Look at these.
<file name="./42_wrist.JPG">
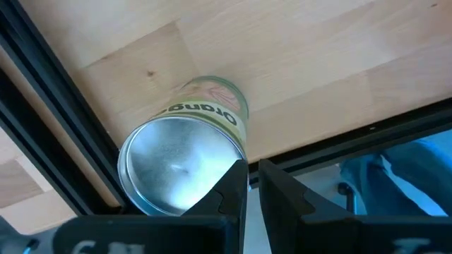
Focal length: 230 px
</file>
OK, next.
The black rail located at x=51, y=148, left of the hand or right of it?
left
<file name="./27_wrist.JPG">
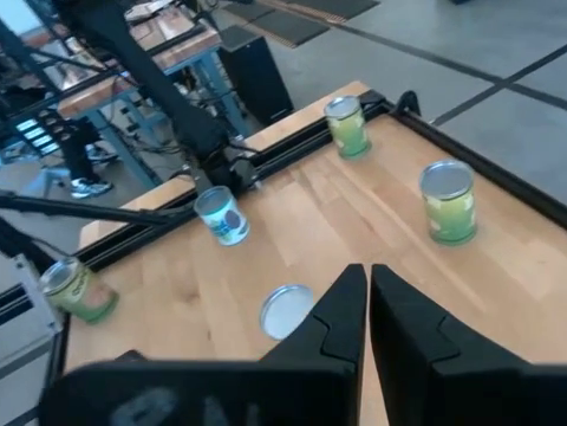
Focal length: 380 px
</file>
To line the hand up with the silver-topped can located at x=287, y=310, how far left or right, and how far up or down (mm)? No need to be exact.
left 59 millimetres; down 195 millimetres
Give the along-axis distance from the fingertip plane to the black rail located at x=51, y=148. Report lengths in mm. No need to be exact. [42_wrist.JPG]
105 millimetres
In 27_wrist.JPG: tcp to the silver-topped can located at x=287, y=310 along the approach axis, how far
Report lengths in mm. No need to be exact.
258 millimetres
